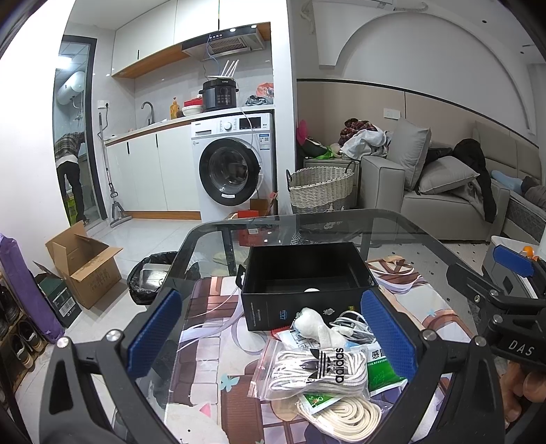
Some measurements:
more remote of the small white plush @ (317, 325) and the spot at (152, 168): The spot at (152, 168)
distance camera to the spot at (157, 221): 1.84 metres
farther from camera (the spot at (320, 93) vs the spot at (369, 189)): The spot at (320, 93)
